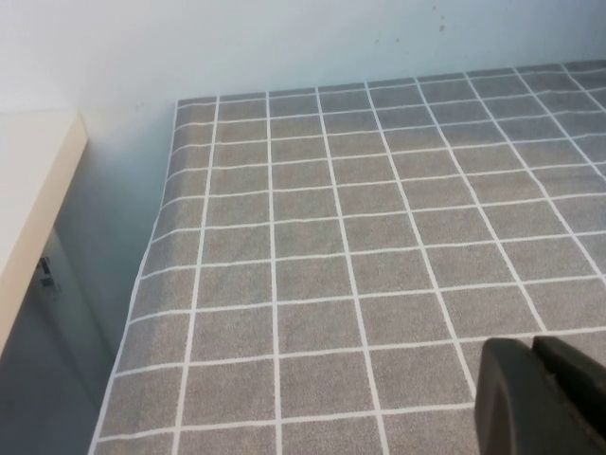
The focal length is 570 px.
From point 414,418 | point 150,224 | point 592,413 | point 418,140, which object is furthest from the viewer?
point 150,224

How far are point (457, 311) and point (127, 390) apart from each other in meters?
0.186

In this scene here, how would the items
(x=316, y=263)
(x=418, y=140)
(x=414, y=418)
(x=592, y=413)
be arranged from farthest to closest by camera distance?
(x=418, y=140), (x=316, y=263), (x=414, y=418), (x=592, y=413)

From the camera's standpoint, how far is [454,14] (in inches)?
21.34

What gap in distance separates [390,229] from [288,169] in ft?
0.368

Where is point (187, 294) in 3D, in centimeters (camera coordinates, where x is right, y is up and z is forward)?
(-7.0, -3.7, 35.4)

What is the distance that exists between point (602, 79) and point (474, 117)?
0.150m

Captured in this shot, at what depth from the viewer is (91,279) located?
2.323 feet

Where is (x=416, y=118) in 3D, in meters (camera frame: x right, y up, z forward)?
(0.104, 0.104, 0.512)

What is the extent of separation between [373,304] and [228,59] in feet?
1.047

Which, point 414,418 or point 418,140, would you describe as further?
point 418,140

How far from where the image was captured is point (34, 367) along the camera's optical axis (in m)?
0.615

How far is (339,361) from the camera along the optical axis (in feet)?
1.000

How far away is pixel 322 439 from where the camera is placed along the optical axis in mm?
270

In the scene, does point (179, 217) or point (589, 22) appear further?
point (589, 22)

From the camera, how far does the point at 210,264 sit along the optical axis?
14.72 inches

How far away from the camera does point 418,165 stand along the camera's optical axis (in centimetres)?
45.2

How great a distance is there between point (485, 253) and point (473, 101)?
0.711 ft

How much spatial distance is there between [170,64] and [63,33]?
9.6 centimetres

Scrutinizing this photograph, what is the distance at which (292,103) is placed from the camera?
0.550 meters

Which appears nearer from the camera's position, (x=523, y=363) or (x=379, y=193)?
(x=523, y=363)

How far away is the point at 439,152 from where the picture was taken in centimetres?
46.5

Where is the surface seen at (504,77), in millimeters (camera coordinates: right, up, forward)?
(200, 155, 565)
